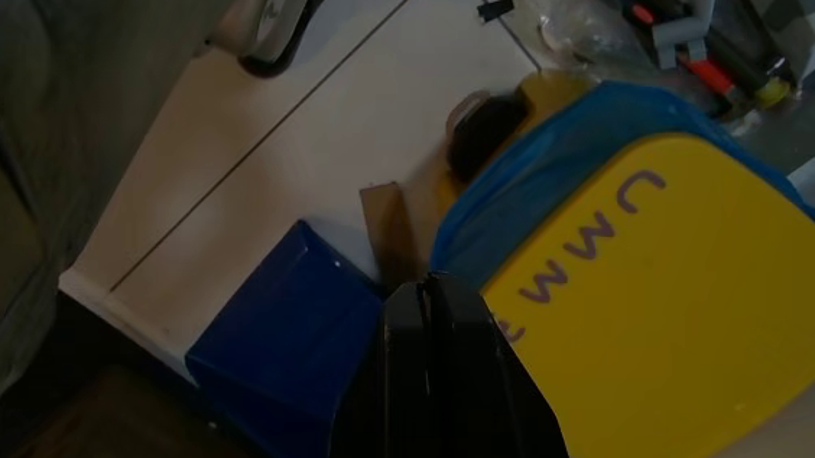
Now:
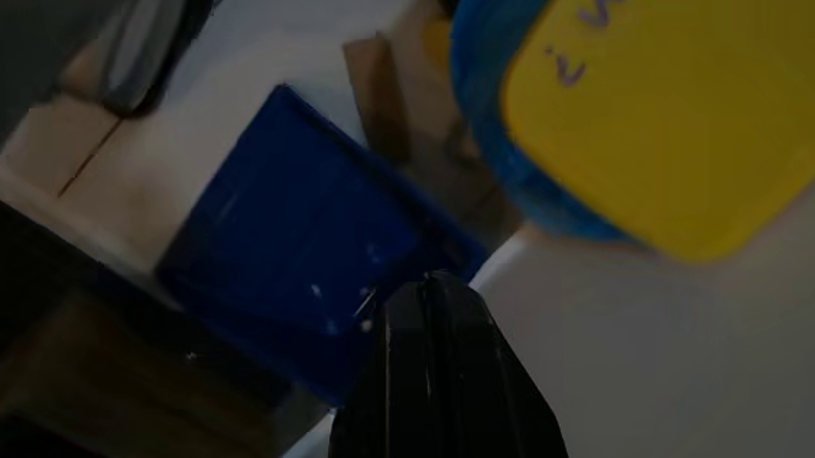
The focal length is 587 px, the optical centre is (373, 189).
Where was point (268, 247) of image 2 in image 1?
[284, 348]
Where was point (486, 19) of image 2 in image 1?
[457, 250]
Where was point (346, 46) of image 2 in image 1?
[363, 192]
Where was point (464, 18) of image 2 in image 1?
[444, 236]
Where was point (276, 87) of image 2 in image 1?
[297, 222]
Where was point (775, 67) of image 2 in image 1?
[710, 341]
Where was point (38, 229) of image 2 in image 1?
[91, 314]
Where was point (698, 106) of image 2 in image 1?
[634, 365]
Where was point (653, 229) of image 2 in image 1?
[590, 453]
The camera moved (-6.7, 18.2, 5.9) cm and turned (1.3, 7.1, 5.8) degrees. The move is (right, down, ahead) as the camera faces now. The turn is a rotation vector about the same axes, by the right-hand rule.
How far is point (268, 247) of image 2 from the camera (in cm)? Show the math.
In image 1: (284, 348)
Lens distortion: small
Corrected for the turn = (284, 348) rotated by (-1.3, -7.1, -5.8) degrees = (225, 379)
Parallax in y = 379 − 247 = 132 px
Pixels from centre = 379 − 189 = 190 px
Depth = (focal length × move down − pixels from centre × move ahead) / parallax = (587 × 18.2 − 190 × 5.9) / 132 = (10683.4 − 1121) / 132 = 9562.4 / 132 = 72.4 cm
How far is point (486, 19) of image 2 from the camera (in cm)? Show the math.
In image 1: (457, 250)
Lens distortion: small
Corrected for the turn = (457, 250) rotated by (-1.3, -7.1, -5.8) degrees = (390, 258)
Parallax in y = 258 − 19 = 239 px
Pixels from centre = 258 − 189 = 69 px
Depth = (focal length × move down − pixels from centre × move ahead) / parallax = (587 × 18.2 − 69 × 5.9) / 239 = (10683.4 − 407.1) / 239 = 10276.3 / 239 = 43.0 cm
